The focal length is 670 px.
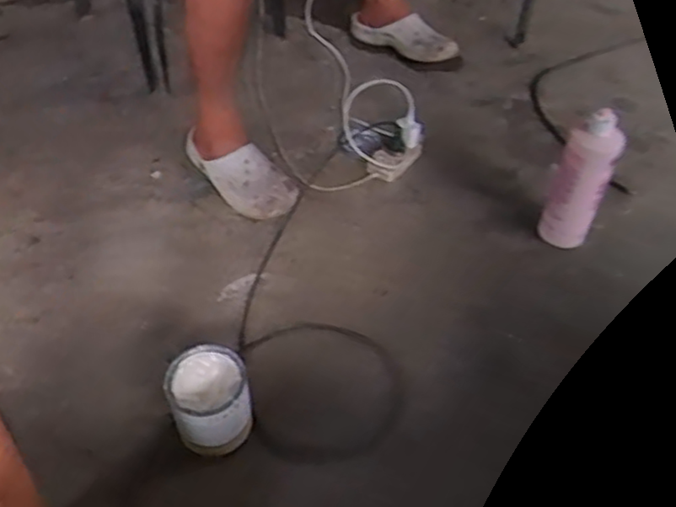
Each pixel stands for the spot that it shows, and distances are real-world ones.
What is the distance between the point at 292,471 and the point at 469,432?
24.5 cm

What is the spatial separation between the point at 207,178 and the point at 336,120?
0.34 meters

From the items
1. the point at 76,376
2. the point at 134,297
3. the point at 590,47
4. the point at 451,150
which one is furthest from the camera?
the point at 590,47

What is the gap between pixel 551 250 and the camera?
116.6 cm

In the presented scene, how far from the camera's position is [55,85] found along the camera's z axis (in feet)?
4.88

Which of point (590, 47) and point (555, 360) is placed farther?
point (590, 47)

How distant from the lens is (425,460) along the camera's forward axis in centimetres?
88.2

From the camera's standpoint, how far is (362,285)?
109.0cm

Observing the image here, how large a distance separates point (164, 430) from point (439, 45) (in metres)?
1.04

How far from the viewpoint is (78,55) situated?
1.50m

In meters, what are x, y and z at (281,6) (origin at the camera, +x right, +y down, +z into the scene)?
(-0.137, -0.604, 1.625)

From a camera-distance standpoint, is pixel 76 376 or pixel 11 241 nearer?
pixel 76 376

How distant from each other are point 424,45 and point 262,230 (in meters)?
0.65

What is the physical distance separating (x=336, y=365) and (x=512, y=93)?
0.86m

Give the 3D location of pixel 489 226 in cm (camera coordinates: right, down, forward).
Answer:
(27.5, -4.8, 121.2)

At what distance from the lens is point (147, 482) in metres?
0.85

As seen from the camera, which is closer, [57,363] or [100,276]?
[57,363]

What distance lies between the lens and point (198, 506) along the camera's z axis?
0.83m

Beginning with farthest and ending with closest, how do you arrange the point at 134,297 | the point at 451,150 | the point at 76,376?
the point at 451,150 > the point at 134,297 > the point at 76,376

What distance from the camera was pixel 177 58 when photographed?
1.64m

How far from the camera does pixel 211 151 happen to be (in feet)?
3.94

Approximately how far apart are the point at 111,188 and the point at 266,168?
28.6 cm

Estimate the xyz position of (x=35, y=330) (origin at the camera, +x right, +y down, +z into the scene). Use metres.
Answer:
(-0.456, 0.116, 1.005)
